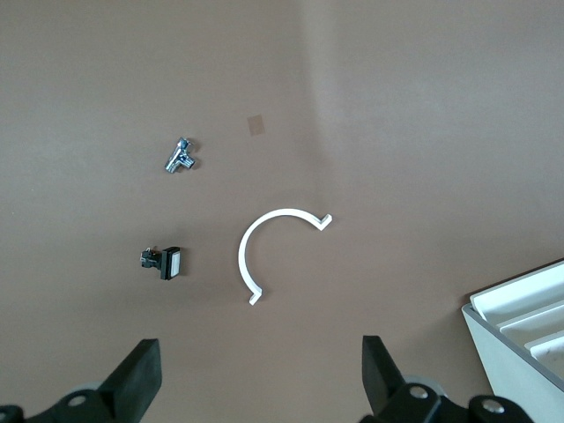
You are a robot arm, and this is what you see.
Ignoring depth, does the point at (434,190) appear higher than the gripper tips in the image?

Yes.

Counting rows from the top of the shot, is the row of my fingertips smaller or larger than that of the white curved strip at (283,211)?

Larger.

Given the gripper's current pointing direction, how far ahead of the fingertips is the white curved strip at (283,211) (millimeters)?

407 millimeters.

